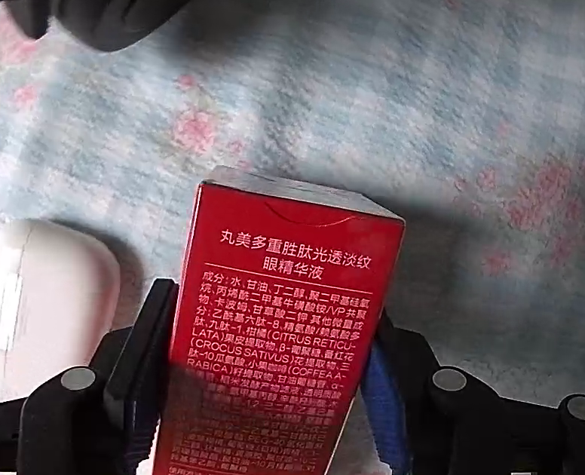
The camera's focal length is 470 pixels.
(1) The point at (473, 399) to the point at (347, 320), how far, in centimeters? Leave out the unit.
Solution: 3.1
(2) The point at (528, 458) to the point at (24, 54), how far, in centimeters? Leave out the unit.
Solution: 18.8
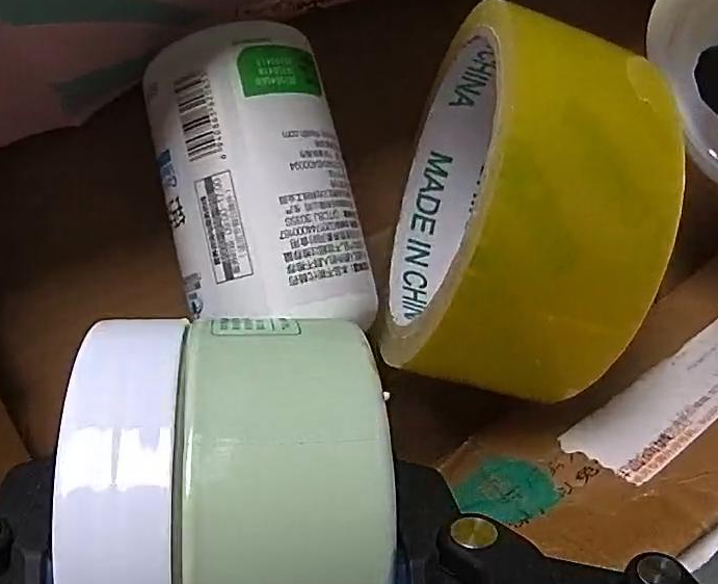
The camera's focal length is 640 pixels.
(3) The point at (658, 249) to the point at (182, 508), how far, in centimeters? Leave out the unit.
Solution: 10.4
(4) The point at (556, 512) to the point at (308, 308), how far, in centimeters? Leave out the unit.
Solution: 7.5
